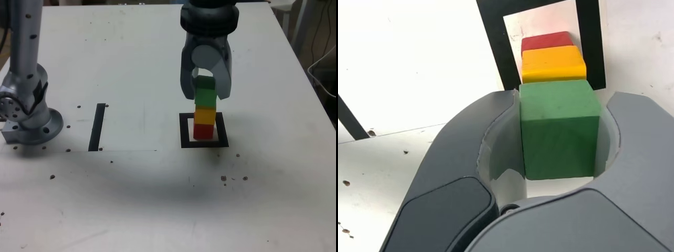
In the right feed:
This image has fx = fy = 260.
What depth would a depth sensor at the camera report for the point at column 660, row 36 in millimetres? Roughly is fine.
Close to 217mm.
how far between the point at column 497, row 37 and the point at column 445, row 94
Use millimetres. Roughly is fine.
~80mm
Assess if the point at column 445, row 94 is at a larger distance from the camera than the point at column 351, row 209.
no
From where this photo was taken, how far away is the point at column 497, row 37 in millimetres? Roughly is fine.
It's about 231mm away.
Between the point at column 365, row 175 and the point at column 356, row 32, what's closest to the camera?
The point at column 356, row 32 is closer to the camera.
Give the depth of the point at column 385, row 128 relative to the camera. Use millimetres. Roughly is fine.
That's 301mm.
